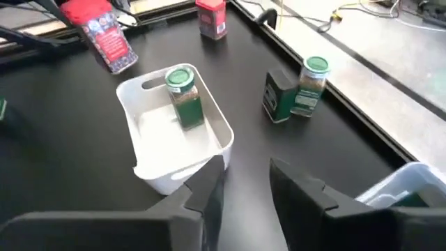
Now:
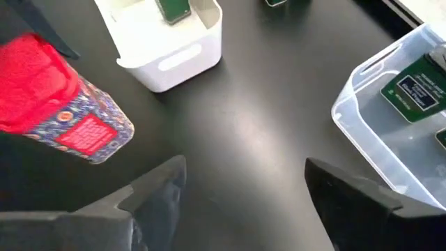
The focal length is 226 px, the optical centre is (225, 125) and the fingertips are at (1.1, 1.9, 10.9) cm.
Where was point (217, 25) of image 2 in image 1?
[229, 145]
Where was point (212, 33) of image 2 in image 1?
[223, 151]
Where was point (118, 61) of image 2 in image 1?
[135, 169]
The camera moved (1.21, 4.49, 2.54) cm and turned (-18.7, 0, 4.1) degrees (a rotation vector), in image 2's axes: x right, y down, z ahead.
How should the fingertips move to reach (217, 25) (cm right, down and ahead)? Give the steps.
In image 1: (229, 145)
Lens distortion: small
Corrected for the turn = (229, 145) rotated by (18.7, 0, -4.1) degrees = (228, 70)
Parallax in y = 70 - 25 = 45 px
Pixels from centre = 70 - 125 = -55 px
Depth = (focal length × move down - pixels from centre × move ahead) / parallax = (226 × 4.49 - (-55) × 2.54) / 45 = (1014.74 - (-139.7)) / 45 = 1154.44 / 45 = 25.7 cm
Right of the camera = (x - centre x) × depth / focal length = (217 - 225) × 25.7 / 226 = -0.9 cm
Down from the camera = (y - centre y) × depth / focal length = (25 - 125) × 25.7 / 226 = -11.4 cm
From the fingertips = (right, down, depth) - fingertips = (-0.9, -11.4, 25.7) - (1.1, 1.9, 10.9) = (-2.0, -13.3, 14.8) cm
Between the fingers? no
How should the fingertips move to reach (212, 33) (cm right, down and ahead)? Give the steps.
In image 1: (223, 151)
Lens distortion: small
Corrected for the turn = (223, 151) rotated by (18.7, 0, -4.1) degrees = (222, 77)
Parallax in y = 77 - 33 = 44 px
Pixels from centre = 77 - 125 = -48 px
Depth = (focal length × move down - pixels from centre × move ahead) / parallax = (226 × 4.49 - (-48) × 2.54) / 44 = (1014.74 - (-121.92)) / 44 = 1136.66 / 44 = 25.8 cm
Right of the camera = (x - centre x) × depth / focal length = (212 - 225) × 25.8 / 226 = -1.5 cm
Down from the camera = (y - centre y) × depth / focal length = (33 - 125) × 25.8 / 226 = -10.5 cm
From the fingertips = (right, down, depth) - fingertips = (-1.5, -10.5, 25.8) - (1.1, 1.9, 10.9) = (-2.6, -12.4, 14.9) cm
Between the fingers? no
